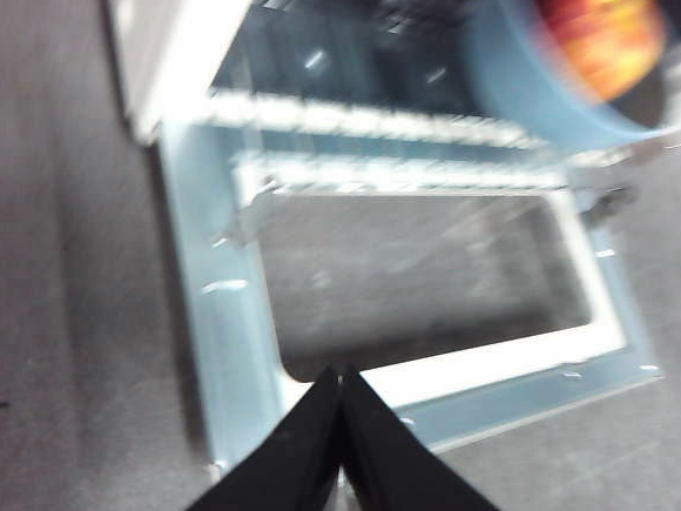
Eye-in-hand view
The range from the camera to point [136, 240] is 0.25 m.
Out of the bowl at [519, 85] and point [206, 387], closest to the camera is point [206, 387].
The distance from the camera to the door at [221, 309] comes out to 0.22 m.
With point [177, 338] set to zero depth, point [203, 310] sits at -0.03 m.
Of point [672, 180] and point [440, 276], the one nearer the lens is point [440, 276].
